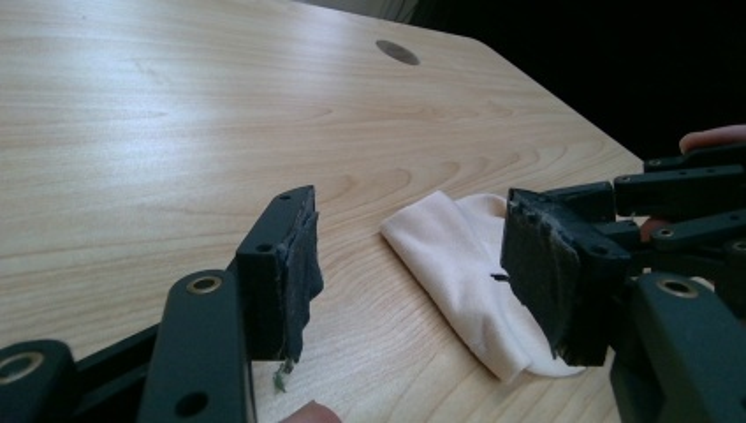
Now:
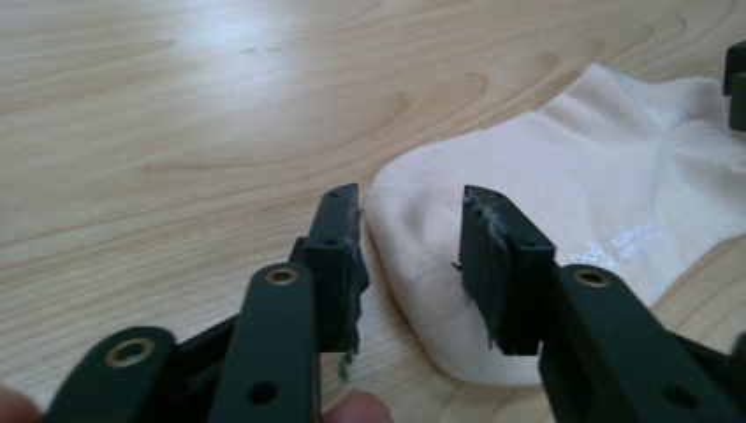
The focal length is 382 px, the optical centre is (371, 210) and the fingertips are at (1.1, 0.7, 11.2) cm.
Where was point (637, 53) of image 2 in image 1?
[510, 170]
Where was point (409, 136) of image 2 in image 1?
[357, 207]
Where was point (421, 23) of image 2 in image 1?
[360, 129]
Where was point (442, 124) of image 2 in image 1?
[380, 201]
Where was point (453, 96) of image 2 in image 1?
[387, 182]
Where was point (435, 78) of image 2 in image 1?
[373, 168]
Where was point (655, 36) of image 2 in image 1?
[520, 160]
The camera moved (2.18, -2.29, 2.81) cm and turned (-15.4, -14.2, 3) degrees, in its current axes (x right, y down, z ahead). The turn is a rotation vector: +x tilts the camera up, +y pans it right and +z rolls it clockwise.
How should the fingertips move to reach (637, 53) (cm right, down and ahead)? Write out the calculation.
Match in image 1: (510, 170)
Lens distortion: small
With the camera's turn undone = (510, 170) rotated by (15.4, 14.2, -3) degrees = (642, 34)
Shift in y = 34 − 53 = -19 px
Pixels from centre = 34 − 210 = -176 px
Depth = (focal length × move down − pixels from centre × move ahead) ÷ shift = (382 × (-2.29) − (-176) × 2.81) ÷ (-19) = (-874.78 − (-494.56)) ÷ (-19) = -380.22 ÷ (-19) = 20.0 cm
Right of the camera ≈ 14.1 cm
Down from the camera ≈ -8.3 cm
From the fingertips = (right, down, depth) − fingertips = (14.1, -8.3, 20.0) − (1.1, 0.7, 11.2) = (13.0, -9.0, 8.8) cm
Would closing now pinch that exact spot? no
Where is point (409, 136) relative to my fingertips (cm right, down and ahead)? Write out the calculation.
Match in image 1: (357, 207)
Lens distortion: small
With the camera's turn undone = (357, 207) rotated by (15.4, 14.2, -3) degrees = (452, 98)
Shift in x = 452 − 409 = 43 px
Pixels from centre = 452 − 371 = 81 px
Depth = (focal length × move right − pixels from centre × move ahead) ÷ shift = (382 × 2.18 − 81 × 2.81) ÷ 43 = (832.76 − 227.61) ÷ 43 = 605.15 ÷ 43 = 14.1 cm
Right of the camera = (x − centre x) × depth ÷ focal length = (409 − 371) × 14.1 ÷ 382 = 1.4 cm
Down from the camera = (y − centre y) × depth ÷ focal length = (136 − 210) × 14.1 ÷ 382 = -2.7 cm
From the fingertips = (right, down, depth) − fingertips = (1.4, -2.7, 14.1) − (1.1, 0.7, 11.2) = (0.3, -3.4, 2.9) cm
Would closing now pinch that exact spot? no
